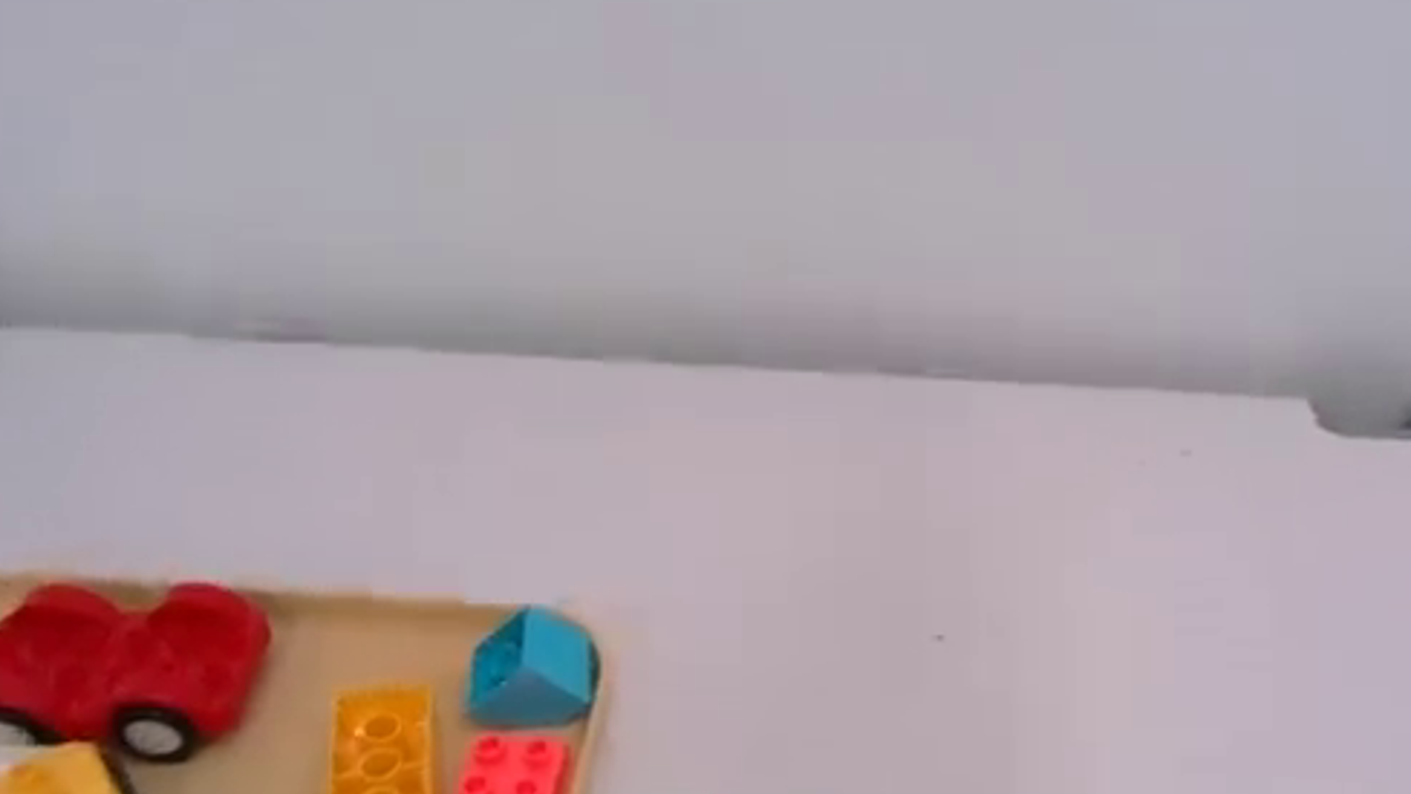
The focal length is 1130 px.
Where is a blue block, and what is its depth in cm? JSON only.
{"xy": [535, 665], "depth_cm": 38.0}
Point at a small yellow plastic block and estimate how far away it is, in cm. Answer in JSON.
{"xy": [379, 781], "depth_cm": 35.2}
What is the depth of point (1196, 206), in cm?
53.2
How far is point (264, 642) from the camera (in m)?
0.405
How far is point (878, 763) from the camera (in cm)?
39.0
